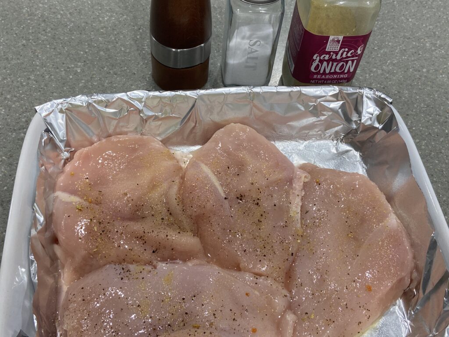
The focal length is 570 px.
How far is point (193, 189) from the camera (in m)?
0.467
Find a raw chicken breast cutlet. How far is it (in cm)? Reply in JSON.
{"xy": [244, 202], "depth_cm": 46.7}
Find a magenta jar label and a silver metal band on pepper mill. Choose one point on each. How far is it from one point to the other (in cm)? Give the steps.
Magenta jar label: at (322, 55), depth ≈ 49.1 cm
Silver metal band on pepper mill: at (180, 54), depth ≈ 50.0 cm
Gap across the image ≈ 12.4 cm
Depth gap = 50.0 − 49.1 = 0.9 cm
Distance = √(gap across the image² + depth gap²) = √(12.4² + 0.9²) = 12.4 cm
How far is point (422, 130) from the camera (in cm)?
55.2
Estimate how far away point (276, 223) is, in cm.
46.1
